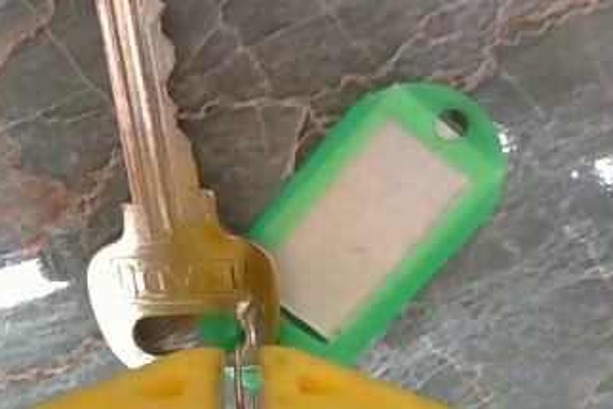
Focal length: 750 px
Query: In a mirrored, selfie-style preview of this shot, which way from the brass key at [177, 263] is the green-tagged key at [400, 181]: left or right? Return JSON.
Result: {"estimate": "left"}
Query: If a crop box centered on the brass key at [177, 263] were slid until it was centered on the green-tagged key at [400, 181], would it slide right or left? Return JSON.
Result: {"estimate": "right"}
